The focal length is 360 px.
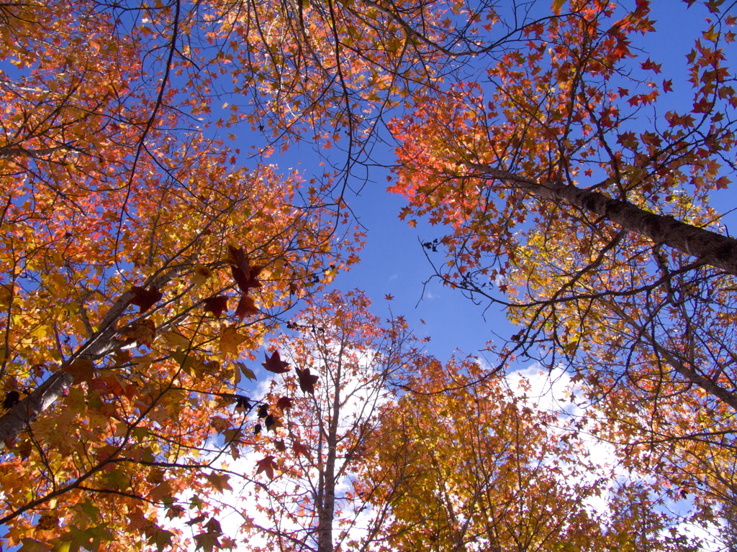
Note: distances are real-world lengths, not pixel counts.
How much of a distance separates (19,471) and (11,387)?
6.34ft

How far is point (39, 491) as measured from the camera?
4086 millimetres

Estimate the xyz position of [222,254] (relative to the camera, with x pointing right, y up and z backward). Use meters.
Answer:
(-1.84, 0.27, -4.55)

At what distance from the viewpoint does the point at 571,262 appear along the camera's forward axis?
789cm

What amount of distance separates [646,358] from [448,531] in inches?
156

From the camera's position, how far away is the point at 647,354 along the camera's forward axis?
514 cm

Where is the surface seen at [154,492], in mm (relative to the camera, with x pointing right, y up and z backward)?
(-1112, -1127, -1872)

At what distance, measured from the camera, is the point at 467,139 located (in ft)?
19.1

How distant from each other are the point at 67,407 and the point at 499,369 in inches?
101

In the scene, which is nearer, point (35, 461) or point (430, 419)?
point (35, 461)

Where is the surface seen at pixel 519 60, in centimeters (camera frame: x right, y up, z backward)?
(187, 268, -446)

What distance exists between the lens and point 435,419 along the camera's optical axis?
7059 mm

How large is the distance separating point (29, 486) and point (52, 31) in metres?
5.23

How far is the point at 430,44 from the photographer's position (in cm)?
206

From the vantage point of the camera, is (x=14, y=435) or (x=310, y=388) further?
(x=14, y=435)

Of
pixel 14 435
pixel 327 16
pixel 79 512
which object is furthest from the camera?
pixel 327 16

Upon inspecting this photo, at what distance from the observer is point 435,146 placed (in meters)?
6.52

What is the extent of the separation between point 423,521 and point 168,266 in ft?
14.9

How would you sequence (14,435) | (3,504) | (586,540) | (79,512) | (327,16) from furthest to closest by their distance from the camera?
(586,540), (3,504), (327,16), (14,435), (79,512)

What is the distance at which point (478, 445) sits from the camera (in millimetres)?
4352

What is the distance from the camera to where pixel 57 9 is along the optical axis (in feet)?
13.0

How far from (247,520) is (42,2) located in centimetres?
747

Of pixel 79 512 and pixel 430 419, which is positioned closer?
pixel 79 512
